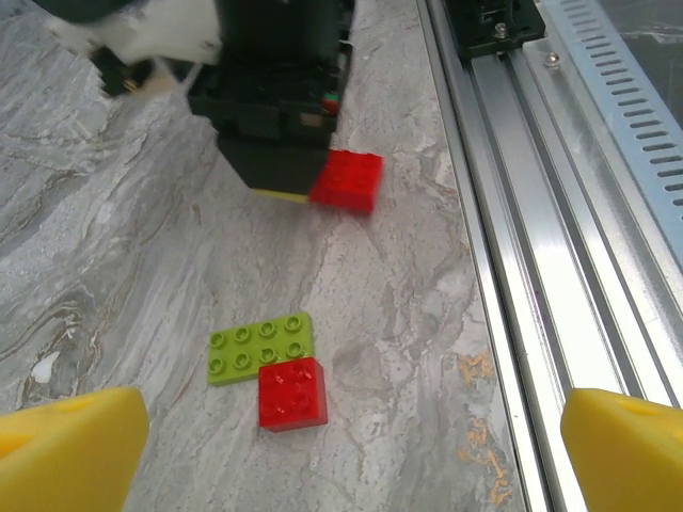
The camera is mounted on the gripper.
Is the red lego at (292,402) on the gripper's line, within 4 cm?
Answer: no
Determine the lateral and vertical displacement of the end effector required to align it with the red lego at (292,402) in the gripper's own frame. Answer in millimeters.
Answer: left 30 mm; down 88 mm
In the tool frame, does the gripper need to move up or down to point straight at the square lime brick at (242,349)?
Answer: down
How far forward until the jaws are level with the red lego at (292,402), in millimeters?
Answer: 91 mm
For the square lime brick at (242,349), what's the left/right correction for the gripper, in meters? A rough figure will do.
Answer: left 0.06 m
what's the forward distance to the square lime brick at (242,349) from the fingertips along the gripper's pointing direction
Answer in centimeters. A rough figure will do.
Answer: 13 cm
